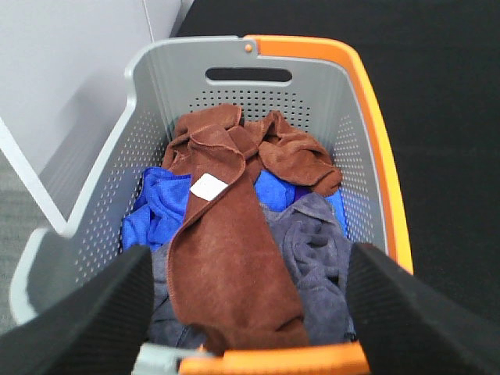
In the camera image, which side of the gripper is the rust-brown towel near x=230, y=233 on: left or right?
left
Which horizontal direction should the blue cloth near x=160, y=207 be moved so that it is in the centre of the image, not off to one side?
right
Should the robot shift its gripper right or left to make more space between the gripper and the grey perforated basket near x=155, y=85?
right
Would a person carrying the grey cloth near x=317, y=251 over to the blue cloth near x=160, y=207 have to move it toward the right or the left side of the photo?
left
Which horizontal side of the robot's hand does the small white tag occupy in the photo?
left
